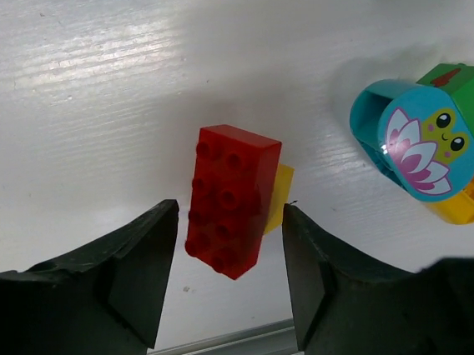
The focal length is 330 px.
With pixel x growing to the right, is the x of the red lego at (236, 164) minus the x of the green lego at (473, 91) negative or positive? Negative.
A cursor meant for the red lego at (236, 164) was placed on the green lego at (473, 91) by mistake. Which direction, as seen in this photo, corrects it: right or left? Left.
